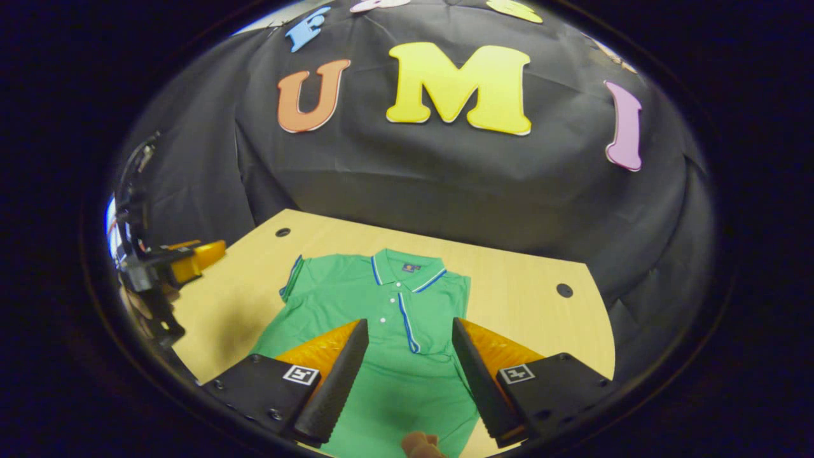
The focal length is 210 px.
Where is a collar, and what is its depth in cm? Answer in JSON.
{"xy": [425, 277], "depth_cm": 45.5}
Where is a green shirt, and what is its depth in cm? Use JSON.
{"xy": [394, 288], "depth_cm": 42.2}
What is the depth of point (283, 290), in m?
0.361
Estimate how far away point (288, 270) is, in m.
0.436
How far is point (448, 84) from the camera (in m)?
0.364
